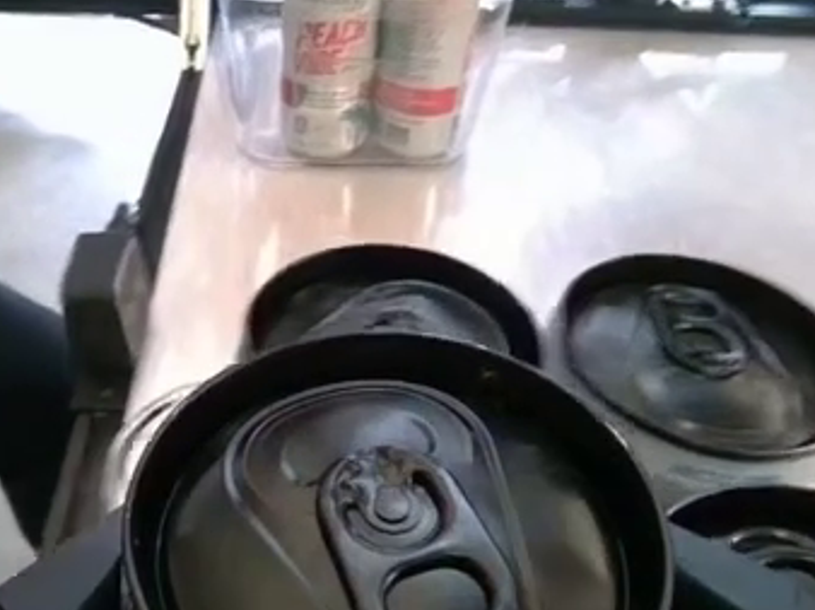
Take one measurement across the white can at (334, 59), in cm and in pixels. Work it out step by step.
Actual span ~ 5.3 cm
Edges: (283, 59), (374, 59)
Apparent span = 374 - 283 = 91 px
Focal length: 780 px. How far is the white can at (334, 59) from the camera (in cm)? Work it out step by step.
Distance from the camera = focal length * actual span / apparent span = 780 * 5.3 / 91 = 45.4 cm
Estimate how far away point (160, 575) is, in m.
0.083
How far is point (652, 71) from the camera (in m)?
0.617
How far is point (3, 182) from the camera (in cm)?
186.5
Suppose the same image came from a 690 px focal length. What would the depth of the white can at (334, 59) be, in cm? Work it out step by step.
Distance from the camera = focal length * actual span / apparent span = 690 * 5.3 / 91 = 40.2 cm
